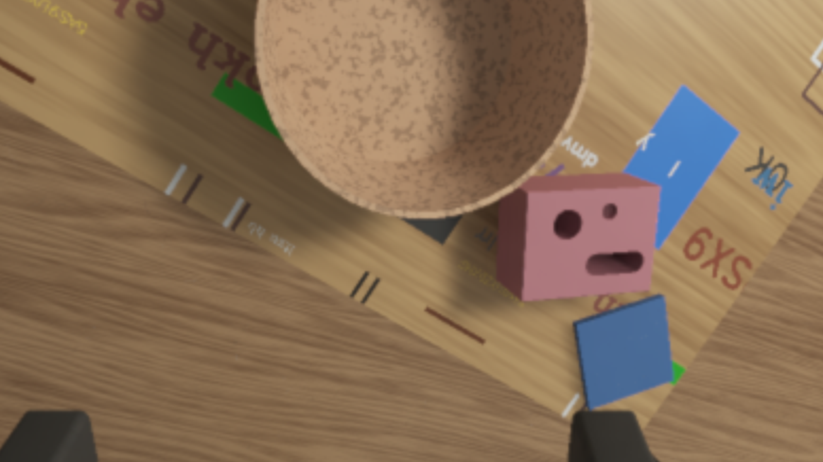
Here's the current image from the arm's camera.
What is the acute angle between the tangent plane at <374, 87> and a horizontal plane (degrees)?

approximately 0 degrees

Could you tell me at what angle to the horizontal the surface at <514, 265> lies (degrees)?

approximately 88 degrees

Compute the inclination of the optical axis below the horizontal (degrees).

approximately 69 degrees

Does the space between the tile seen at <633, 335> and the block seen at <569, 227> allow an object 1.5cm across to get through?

yes

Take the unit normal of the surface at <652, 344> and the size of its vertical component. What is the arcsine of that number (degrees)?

approximately 90 degrees

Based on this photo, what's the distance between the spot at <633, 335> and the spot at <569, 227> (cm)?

approximately 10.1cm

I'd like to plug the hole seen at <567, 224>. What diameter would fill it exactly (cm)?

approximately 1.7cm

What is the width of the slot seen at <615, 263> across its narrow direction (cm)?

approximately 1.2cm

